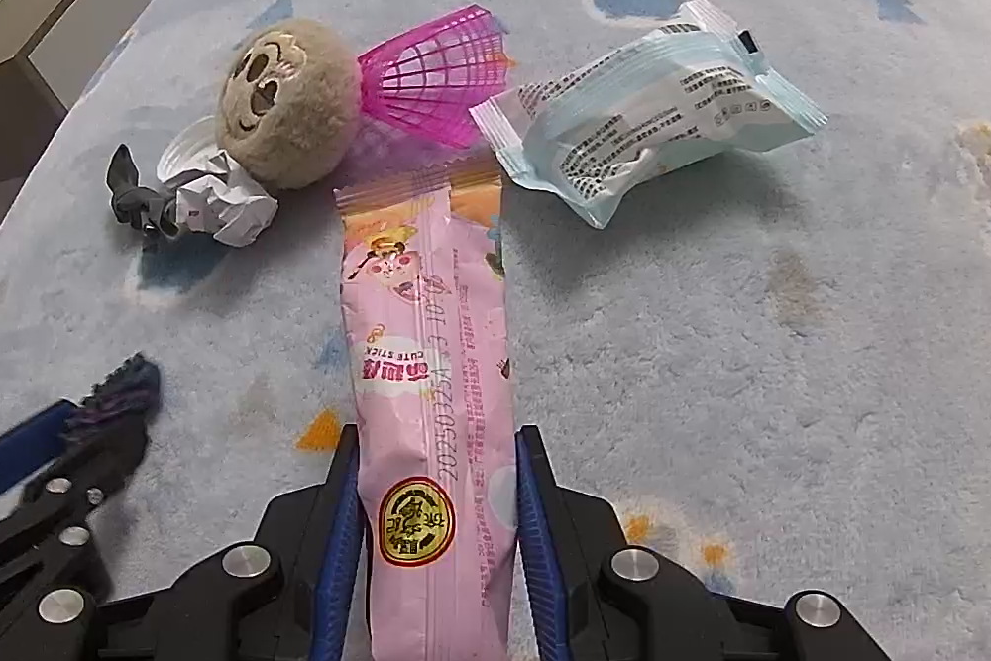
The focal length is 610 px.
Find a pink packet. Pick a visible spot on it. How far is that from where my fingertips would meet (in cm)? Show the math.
Where the fingertips would meet: at (442, 476), depth ≈ 12.9 cm
Pink packet: at (421, 265), depth ≈ 12.7 cm
Forward = object depth − fingertip depth = 12.7 − 12.9 = -0.2 cm
Right of the fingertips ≈ -0.4 cm
Down from the fingertips ≈ -4.6 cm
Total distance = √(forward² + right² + down²) = √((-0.2)² + (-0.4)² + (-4.6)²) = 4.6 cm
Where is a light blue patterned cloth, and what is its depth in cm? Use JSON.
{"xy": [911, 364], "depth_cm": 14.6}
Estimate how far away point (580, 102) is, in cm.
18.3
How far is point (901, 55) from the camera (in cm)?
20.9
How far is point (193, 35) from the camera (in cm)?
33.2
